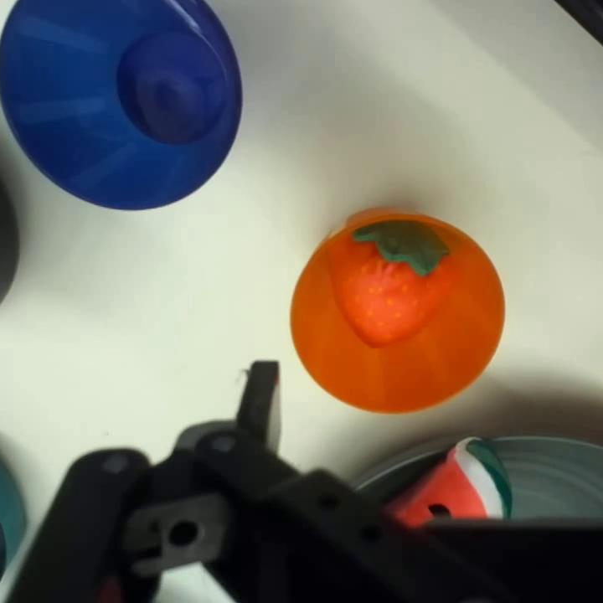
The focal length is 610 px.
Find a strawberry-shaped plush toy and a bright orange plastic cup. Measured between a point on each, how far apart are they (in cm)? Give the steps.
Strawberry-shaped plush toy: pixel (390, 260), depth ≈ 24.6 cm
Bright orange plastic cup: pixel (401, 378), depth ≈ 25.6 cm
Offset across the image ≈ 4.9 cm
Depth offset = 25.6 - 24.6 = 1.0 cm
Distance = √(offset across the image² + depth offset²) = √(4.9² + 1.0²) = 5.0 cm
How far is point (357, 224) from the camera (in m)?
0.224
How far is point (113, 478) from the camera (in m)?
0.103
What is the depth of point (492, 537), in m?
0.094
